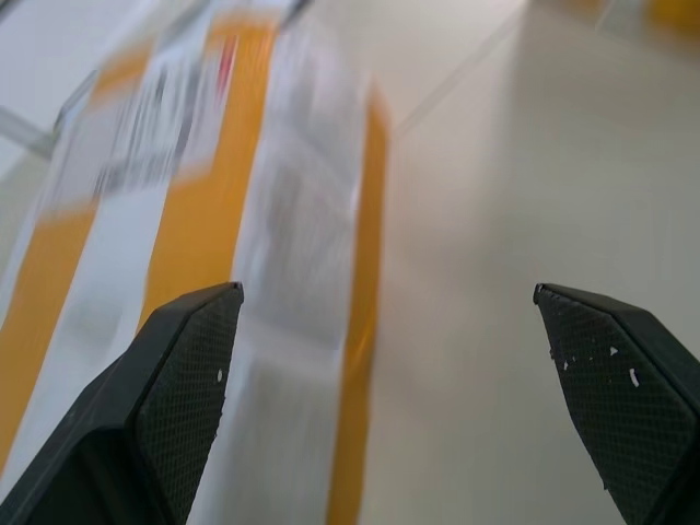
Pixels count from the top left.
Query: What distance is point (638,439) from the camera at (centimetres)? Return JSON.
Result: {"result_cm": 6.7}
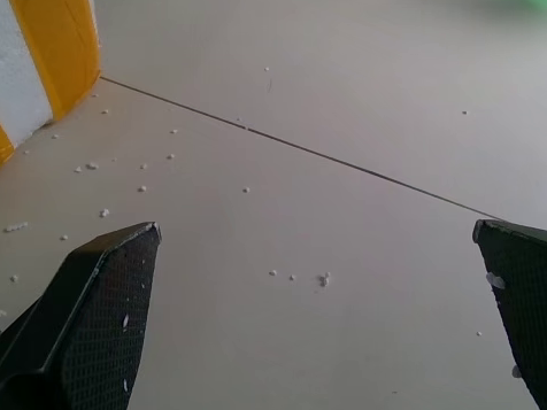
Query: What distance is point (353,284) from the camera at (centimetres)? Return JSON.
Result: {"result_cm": 21.8}
